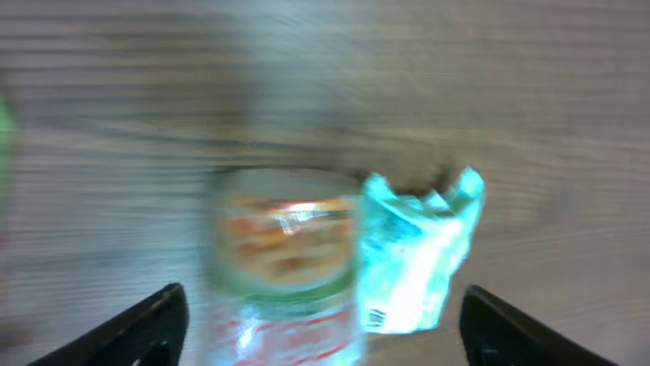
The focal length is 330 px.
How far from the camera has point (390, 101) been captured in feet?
0.626

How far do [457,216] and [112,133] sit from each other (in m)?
0.183

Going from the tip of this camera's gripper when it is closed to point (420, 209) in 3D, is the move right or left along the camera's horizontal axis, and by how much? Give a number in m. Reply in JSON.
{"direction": "right", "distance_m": 0.055}

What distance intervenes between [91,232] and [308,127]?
0.126 m

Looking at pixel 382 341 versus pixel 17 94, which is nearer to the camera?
pixel 17 94

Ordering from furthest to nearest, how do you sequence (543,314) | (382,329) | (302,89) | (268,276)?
(543,314) → (382,329) → (302,89) → (268,276)

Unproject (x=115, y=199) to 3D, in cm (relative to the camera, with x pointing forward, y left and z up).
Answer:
(16.7, 10.6, -0.9)

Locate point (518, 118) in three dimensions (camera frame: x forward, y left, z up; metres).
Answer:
(0.221, -0.133, 0.043)

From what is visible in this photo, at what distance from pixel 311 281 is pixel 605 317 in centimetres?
37.9

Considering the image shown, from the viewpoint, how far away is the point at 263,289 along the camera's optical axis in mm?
138

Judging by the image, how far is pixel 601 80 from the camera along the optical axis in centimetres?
23.0

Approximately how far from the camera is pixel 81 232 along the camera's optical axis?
6.61 inches

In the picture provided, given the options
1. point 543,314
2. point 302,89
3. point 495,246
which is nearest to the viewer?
point 302,89

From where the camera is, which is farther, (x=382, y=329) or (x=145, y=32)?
(x=382, y=329)

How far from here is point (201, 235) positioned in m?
0.187

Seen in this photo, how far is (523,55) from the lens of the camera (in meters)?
0.204

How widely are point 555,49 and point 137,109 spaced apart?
248 mm

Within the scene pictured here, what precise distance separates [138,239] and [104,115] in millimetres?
67

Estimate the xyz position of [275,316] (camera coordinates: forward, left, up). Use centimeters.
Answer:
(13.9, 2.0, -5.7)

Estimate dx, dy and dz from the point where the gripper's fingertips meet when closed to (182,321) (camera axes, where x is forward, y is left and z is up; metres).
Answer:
(-0.003, 0.039, -0.004)

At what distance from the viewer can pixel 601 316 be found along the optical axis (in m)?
0.341

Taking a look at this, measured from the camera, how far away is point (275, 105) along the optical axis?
0.569ft

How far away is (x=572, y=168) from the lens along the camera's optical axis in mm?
253

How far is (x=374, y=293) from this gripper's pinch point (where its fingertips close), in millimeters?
111

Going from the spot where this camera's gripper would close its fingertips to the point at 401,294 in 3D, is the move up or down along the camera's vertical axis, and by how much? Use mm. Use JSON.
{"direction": "down", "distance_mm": 32}

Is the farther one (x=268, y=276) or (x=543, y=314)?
(x=543, y=314)

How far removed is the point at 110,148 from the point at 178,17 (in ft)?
0.230
